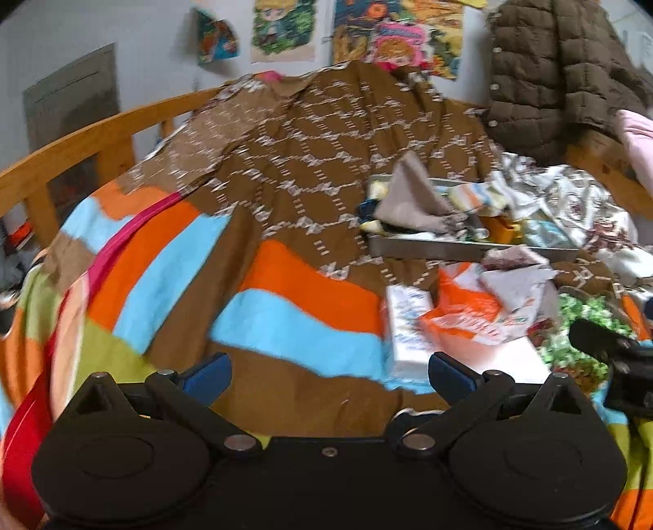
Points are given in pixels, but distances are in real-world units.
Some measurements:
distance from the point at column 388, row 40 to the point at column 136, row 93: 116.8 centimetres.
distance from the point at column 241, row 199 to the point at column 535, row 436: 41.5 centimetres.
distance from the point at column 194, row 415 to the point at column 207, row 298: 23.0 centimetres.
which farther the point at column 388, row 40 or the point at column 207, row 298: The point at column 388, row 40.
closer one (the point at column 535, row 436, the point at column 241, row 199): The point at column 535, row 436.
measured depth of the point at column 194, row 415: 6.8 centimetres.
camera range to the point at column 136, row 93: 103.7 centimetres.
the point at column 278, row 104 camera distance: 65.1 centimetres.
